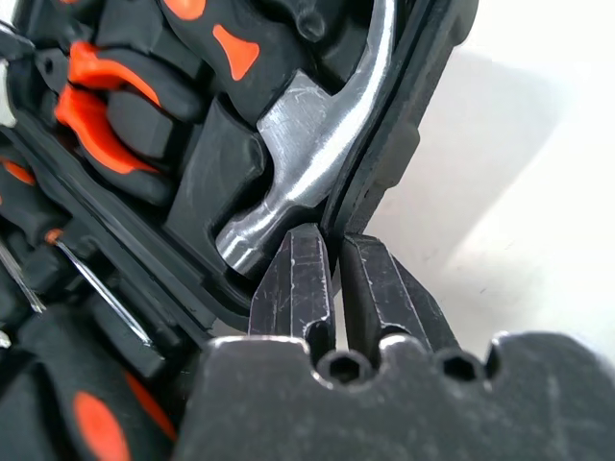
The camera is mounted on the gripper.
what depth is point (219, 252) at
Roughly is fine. 11 cm
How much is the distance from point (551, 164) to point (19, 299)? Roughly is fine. 22 cm
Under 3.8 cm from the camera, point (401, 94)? no
